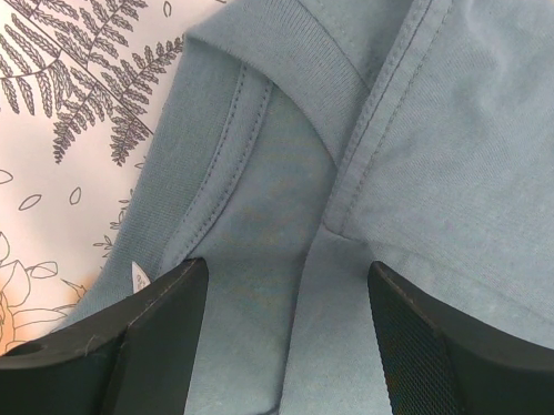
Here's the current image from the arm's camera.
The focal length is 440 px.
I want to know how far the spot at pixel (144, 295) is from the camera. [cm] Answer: 10.7 centimetres
